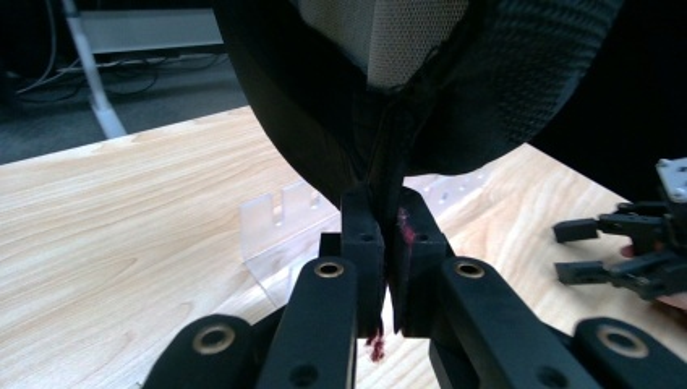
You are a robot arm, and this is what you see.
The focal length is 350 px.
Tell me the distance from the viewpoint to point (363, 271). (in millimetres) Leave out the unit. 82
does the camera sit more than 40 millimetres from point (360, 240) Yes
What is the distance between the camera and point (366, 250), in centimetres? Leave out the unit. 8.0
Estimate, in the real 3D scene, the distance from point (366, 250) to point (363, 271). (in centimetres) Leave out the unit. 0.5
